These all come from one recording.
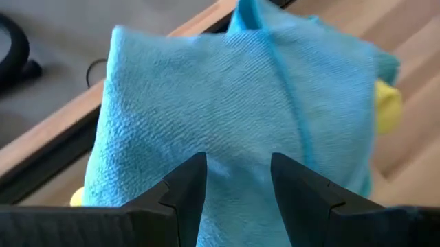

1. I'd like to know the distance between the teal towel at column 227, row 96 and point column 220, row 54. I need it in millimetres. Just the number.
26
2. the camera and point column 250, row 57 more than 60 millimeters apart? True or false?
True.
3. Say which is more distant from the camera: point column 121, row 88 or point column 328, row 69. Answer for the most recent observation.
point column 328, row 69
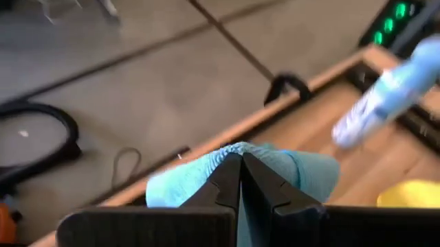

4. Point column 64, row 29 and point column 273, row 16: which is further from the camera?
point column 273, row 16
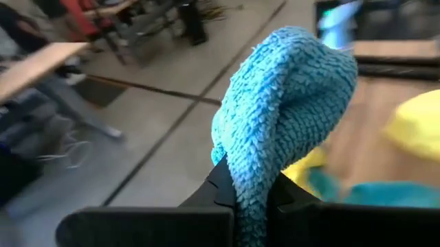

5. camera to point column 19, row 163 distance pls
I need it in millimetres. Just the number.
2101
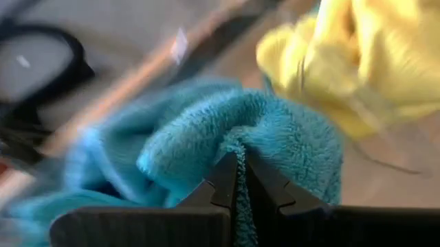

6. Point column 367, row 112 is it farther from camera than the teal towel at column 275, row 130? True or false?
True.
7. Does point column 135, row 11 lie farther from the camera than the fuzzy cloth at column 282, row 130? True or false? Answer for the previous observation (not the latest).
True.
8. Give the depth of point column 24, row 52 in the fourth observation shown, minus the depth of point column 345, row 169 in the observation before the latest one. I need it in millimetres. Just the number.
726
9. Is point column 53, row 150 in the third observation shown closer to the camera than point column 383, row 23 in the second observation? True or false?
False.
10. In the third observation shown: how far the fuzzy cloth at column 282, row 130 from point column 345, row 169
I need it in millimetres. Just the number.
433
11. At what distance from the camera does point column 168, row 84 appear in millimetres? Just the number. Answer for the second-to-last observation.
2747
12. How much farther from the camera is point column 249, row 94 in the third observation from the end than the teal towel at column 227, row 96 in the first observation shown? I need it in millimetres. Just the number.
1490
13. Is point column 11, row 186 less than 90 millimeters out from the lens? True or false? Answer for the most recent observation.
False.
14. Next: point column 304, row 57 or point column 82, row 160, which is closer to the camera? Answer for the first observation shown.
point column 304, row 57
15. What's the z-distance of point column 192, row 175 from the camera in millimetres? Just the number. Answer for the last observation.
105
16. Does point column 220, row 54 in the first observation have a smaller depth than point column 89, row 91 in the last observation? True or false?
True.
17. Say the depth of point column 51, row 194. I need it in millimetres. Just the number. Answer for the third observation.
1981
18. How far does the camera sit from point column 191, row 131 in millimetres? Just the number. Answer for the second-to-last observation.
1999
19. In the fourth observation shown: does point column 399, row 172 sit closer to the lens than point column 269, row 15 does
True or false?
True.
